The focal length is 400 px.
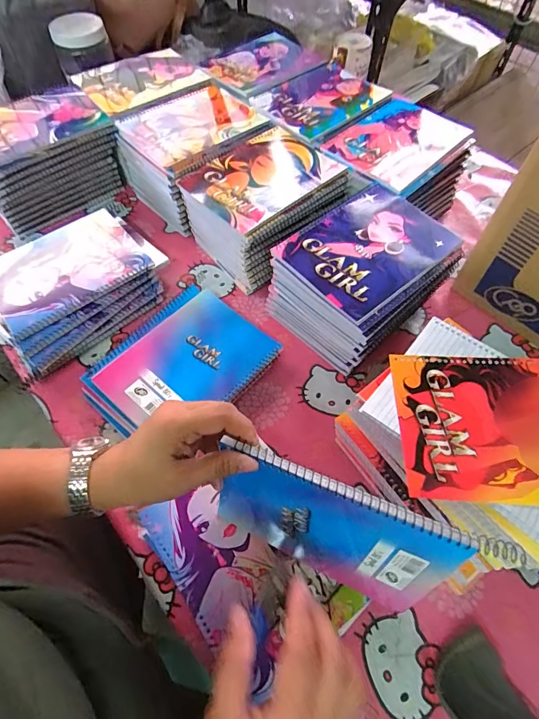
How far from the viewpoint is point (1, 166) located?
22.24 inches

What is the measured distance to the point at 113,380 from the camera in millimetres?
496

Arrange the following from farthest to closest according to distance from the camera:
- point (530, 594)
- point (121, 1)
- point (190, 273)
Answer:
1. point (121, 1)
2. point (190, 273)
3. point (530, 594)

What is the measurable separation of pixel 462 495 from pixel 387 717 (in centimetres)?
21.7

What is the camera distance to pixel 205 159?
1.899ft

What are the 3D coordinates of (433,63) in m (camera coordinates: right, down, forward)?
(0.450, -0.812, 1.085)

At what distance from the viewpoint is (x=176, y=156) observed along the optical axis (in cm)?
57.8

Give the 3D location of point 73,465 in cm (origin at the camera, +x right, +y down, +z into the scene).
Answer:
(-15.3, 8.3, 31.0)

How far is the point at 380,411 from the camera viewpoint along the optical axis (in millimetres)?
379

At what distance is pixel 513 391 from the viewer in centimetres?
39.1

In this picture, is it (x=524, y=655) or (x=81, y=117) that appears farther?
(x=81, y=117)

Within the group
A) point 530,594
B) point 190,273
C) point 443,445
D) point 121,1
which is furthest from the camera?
point 121,1

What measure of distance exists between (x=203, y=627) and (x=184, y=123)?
2.197ft

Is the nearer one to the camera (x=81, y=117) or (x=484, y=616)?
(x=484, y=616)

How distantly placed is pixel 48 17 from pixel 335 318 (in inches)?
30.44

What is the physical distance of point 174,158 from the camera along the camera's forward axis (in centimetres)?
57.5

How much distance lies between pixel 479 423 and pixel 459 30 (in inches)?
57.96

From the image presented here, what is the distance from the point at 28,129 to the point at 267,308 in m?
0.457

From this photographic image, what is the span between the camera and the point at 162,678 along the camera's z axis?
0.370 metres

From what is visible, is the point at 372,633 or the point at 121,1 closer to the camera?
the point at 372,633

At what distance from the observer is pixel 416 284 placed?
475 mm

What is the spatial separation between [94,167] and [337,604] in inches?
27.82

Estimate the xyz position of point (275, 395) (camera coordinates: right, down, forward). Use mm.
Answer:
(8, 48, 520)
